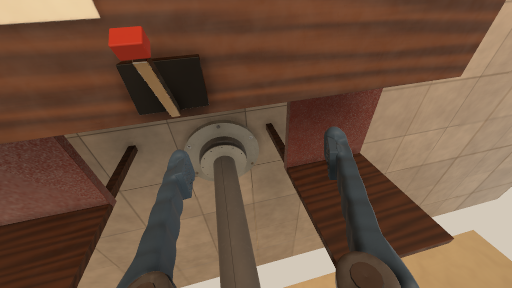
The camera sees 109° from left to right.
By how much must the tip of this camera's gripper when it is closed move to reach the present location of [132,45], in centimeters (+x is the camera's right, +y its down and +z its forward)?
(-13.3, -11.4, 2.1)

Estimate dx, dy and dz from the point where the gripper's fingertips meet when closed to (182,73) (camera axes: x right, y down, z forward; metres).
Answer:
(-0.128, -0.131, 0.144)

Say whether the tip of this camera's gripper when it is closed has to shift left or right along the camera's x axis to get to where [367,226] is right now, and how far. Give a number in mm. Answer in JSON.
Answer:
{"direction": "right", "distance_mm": 47}

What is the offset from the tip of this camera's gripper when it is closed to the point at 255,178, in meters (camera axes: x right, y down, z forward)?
(-0.005, 0.297, 1.455)

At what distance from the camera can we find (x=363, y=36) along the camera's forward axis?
38.1 centimetres

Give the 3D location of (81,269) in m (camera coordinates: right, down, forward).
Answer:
(-0.614, 0.441, 0.648)

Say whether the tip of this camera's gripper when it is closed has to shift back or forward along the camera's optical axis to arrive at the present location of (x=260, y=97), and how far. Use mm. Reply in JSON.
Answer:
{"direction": "forward", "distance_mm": 231}

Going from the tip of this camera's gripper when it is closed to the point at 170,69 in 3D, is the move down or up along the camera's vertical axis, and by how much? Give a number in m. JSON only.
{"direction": "up", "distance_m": 0.135}

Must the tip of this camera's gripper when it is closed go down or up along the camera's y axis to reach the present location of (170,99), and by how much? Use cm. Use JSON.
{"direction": "up", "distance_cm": 8.2}

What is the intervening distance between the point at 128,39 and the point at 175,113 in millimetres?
157

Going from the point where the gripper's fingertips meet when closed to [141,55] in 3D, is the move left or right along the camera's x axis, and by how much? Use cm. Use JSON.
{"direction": "left", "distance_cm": 13.1}

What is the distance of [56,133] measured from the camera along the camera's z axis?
355mm

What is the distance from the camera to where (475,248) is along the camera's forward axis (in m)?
3.92

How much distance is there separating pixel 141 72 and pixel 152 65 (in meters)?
0.02

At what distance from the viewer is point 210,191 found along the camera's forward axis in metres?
1.60

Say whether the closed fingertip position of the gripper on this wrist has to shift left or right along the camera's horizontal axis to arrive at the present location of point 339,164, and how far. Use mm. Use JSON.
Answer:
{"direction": "right", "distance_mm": 55}

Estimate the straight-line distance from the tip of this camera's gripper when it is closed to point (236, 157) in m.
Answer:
1.10

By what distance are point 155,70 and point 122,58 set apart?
4.4 centimetres

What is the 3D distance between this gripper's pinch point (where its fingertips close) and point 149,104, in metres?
0.27

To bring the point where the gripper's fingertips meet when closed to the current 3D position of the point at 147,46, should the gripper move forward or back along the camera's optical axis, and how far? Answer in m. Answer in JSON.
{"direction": "forward", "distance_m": 0.035}
